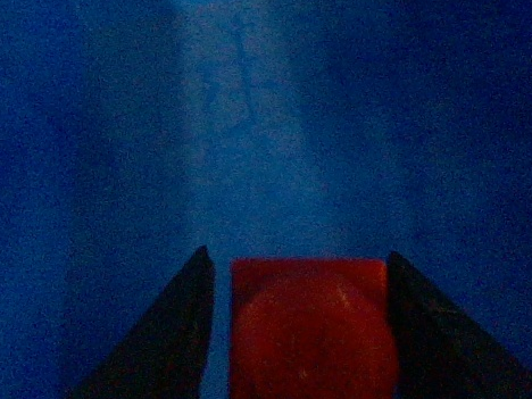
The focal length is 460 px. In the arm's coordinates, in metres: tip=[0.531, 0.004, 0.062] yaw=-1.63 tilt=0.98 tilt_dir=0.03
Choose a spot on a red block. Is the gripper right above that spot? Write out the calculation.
Red block: pixel (308, 341)
Spot straight below the gripper: (292, 260)
Offset right in the image ≈ 0.003 m
Offset up in the image ≈ -0.018 m
Image right, in the arm's axes = (cos(yaw), sin(yaw)) = (cos(-1.63), sin(-1.63)) = (-0.059, -0.998)
Image up, in the arm's axes = (-sin(yaw), cos(yaw)) = (0.998, -0.059)
Move = offset right · image right + offset up · image up = 0.003 · (-0.059, -0.998) + (-0.018) · (0.998, -0.059) = (-0.018, -0.002) m
New position = tip + move = (0.531, 0.004) + (-0.018, -0.002) = (0.513, 0.002) m
Length of the move = √((-0.018)² + (-0.002)²) = 0.018 m
Lined up (within 0.02 m)? 0.018 < 0.02, so yes
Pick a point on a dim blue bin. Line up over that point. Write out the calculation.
Dim blue bin: pixel (19, 160)
Spot straight below the gripper: (292, 260)
Offset right in the image ≈ -0.151 m
Offset up in the image ≈ 0.079 m
Image right, in the arm's axes = (cos(yaw), sin(yaw)) = (cos(-1.63), sin(-1.63)) = (-0.059, -0.998)
Image up, in the arm's axes = (-sin(yaw), cos(yaw)) = (0.998, -0.059)
Move = offset right · image right + offset up · image up = -0.151 · (-0.059, -0.998) + 0.079 · (0.998, -0.059) = (0.088, 0.146) m
New position = tip + move = (0.531, 0.004) + (0.088, 0.146) = (0.619, 0.150) m
Length of the move = √(0.088² + 0.146²) = 0.170 m
Already lined up (within 0.02 m)? 0.170 ≥ 0.02, so no
